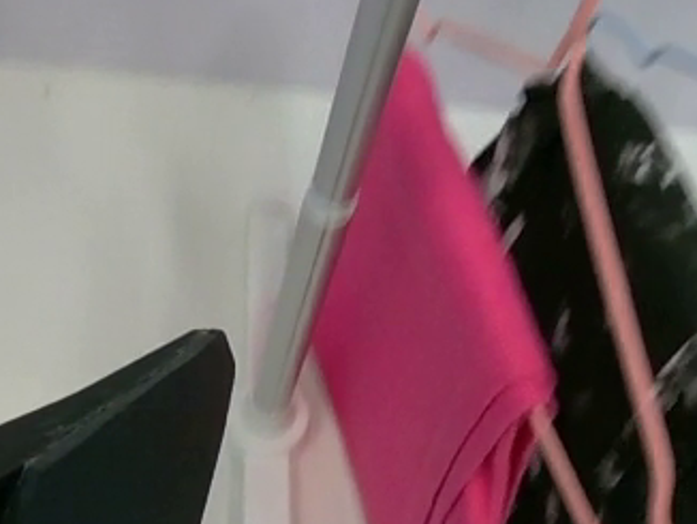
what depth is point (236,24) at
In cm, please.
Its depth is about 71.6 centimeters.
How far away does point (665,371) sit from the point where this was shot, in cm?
Estimated at 37.1 centimeters.
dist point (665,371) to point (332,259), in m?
Best guess: 0.166 meters.
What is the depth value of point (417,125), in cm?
Close to 42.1 centimeters.
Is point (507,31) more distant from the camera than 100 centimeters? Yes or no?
No
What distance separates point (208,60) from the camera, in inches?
29.5 inches from the camera.
